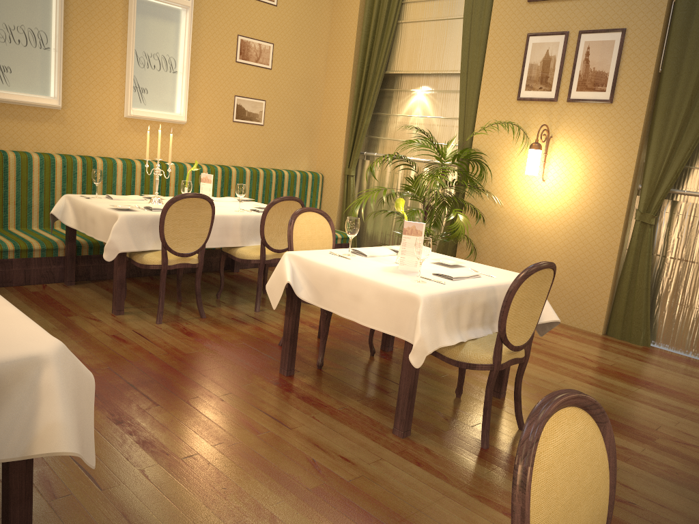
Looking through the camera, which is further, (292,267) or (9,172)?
(9,172)

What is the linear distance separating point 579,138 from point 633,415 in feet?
8.99

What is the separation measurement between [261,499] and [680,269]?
13.9ft

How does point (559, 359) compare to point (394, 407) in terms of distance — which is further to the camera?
point (559, 359)

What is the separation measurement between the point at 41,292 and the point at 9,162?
1282mm

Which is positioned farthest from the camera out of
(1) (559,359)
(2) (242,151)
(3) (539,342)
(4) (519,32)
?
(2) (242,151)

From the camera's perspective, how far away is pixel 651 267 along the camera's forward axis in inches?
207

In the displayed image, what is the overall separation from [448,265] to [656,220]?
2.58 metres

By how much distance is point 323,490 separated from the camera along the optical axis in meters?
2.48

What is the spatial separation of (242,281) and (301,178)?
2.13 m

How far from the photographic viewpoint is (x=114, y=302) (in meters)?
4.41

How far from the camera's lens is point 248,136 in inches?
279

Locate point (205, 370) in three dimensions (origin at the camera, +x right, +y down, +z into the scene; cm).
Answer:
(-86, 64, 359)

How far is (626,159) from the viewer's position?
5172 millimetres

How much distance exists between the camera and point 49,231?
5413mm

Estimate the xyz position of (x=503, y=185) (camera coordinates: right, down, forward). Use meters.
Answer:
(1.53, -0.76, 6.01)

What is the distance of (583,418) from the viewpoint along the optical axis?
1.27 meters

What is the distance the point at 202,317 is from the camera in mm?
4571

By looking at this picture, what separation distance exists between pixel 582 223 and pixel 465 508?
367 cm

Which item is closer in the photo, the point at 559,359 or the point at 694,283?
the point at 559,359

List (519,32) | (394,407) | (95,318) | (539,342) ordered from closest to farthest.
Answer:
1. (394,407)
2. (95,318)
3. (539,342)
4. (519,32)

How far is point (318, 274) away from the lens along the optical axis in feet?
10.8

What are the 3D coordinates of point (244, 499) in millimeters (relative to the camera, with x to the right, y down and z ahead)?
(-411, 927, 2359)
